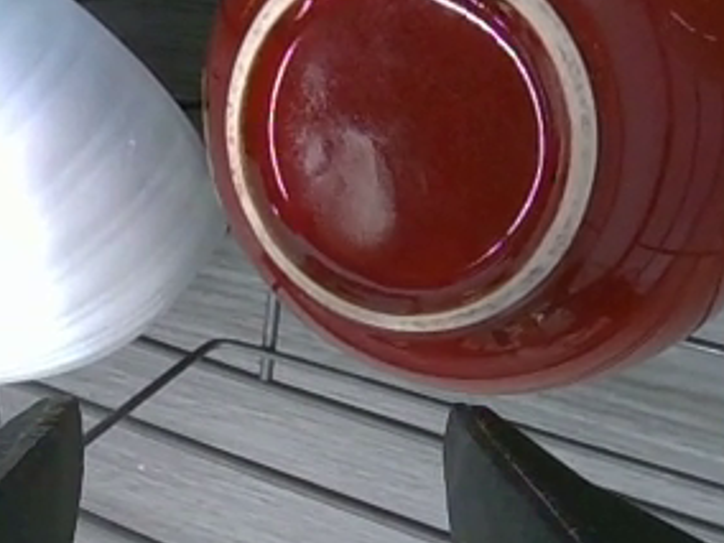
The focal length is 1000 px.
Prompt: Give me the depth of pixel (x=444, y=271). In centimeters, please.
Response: 15.0 centimeters.

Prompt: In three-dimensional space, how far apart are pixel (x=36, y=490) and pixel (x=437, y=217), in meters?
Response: 0.068 meters.

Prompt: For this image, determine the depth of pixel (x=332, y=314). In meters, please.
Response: 0.172 meters.

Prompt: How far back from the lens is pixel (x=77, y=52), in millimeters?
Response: 176 millimeters.

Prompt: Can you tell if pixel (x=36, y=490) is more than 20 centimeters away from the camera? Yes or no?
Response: No.

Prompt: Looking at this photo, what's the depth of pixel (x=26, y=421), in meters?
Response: 0.125 meters.

